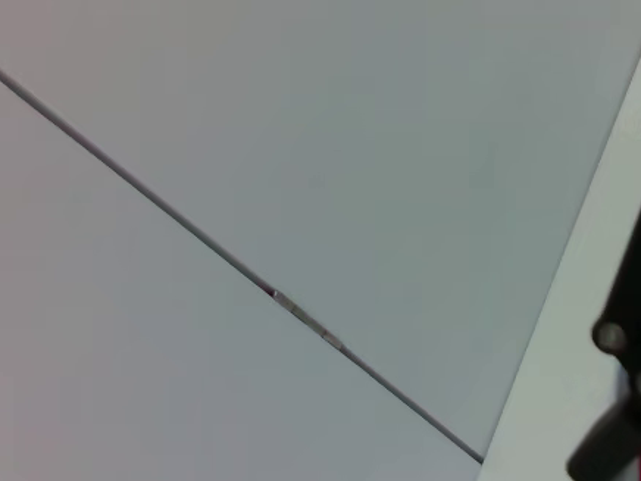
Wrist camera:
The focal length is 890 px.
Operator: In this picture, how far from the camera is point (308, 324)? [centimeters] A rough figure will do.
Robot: 41 cm.
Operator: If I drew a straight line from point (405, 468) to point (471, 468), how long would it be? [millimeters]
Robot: 51 mm.
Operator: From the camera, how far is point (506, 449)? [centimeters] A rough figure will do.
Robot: 48 cm.
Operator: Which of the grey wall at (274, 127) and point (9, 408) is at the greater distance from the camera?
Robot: The grey wall at (274, 127).
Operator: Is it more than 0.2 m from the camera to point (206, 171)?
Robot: Yes.
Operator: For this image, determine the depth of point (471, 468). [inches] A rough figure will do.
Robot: 19 in.
